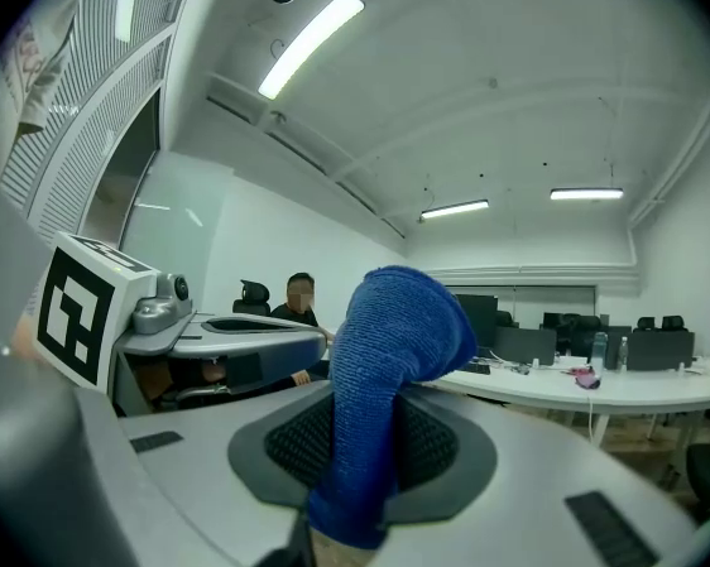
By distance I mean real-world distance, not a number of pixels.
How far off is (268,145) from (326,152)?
968 mm

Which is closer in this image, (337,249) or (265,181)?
(265,181)

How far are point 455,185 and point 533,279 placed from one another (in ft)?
7.629

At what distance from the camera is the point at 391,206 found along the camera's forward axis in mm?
4127

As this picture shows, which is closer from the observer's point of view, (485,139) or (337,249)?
(485,139)

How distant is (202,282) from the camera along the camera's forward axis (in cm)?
178.7

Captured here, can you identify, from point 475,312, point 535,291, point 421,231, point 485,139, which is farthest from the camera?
point 421,231

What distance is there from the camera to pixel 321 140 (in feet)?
8.746

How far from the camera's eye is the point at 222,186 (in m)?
1.942

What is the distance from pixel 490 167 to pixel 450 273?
7.521ft

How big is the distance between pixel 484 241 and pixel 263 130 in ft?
15.003

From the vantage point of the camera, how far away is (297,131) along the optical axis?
2.512 meters

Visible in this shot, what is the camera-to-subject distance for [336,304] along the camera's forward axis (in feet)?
10.469

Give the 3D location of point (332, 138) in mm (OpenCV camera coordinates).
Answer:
(-364, -2274, 2582)

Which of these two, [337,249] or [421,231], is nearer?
[337,249]

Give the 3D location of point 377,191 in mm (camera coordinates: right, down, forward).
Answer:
(447, -1921, 3735)

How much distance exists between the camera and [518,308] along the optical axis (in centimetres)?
307.8

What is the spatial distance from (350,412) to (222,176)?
9.256 ft

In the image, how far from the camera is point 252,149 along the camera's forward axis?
7.496ft

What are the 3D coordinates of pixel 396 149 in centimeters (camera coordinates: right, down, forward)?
(61.4, -207.5, 257.1)

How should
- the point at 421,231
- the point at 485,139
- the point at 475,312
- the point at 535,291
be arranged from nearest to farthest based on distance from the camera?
the point at 475,312 < the point at 485,139 < the point at 535,291 < the point at 421,231

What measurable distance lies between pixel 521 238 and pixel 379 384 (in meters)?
4.483

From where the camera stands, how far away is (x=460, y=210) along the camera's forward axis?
2840 millimetres
